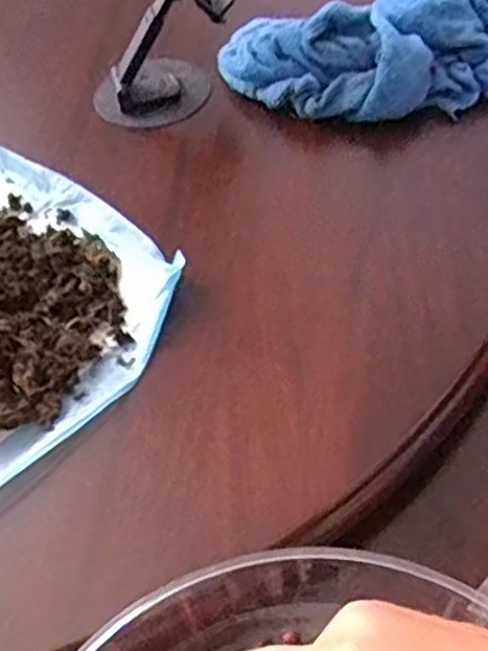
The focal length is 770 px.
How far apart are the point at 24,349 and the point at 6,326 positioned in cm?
2.3

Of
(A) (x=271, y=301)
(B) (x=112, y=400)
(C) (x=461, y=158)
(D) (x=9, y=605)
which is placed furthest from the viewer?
(C) (x=461, y=158)

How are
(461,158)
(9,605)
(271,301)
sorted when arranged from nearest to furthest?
(9,605) < (271,301) < (461,158)

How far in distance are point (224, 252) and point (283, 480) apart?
0.172 m

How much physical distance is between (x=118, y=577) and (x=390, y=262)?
248mm

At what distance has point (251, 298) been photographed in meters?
0.475

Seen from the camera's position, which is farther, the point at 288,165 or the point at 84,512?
the point at 288,165

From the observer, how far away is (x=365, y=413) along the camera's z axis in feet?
1.346

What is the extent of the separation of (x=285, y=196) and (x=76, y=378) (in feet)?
0.639

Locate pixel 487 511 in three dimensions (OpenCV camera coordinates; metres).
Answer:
(0.129, 0.099, 0.398)

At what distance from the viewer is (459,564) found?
37.8cm

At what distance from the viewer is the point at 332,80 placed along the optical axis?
56.5 cm

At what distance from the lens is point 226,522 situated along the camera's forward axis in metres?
0.373

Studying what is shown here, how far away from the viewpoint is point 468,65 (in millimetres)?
566

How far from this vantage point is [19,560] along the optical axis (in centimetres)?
37.3

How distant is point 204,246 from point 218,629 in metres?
0.242

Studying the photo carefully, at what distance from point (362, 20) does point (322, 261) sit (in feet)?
0.668

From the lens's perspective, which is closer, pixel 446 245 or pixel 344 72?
pixel 446 245

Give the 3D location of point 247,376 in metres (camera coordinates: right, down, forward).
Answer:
(0.002, 0.029, 0.436)

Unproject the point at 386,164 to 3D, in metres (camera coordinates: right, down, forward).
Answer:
(0.101, -0.114, 0.549)

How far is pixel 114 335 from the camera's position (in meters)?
0.457

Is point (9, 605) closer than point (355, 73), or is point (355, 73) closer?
point (9, 605)

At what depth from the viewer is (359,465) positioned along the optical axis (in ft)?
1.285
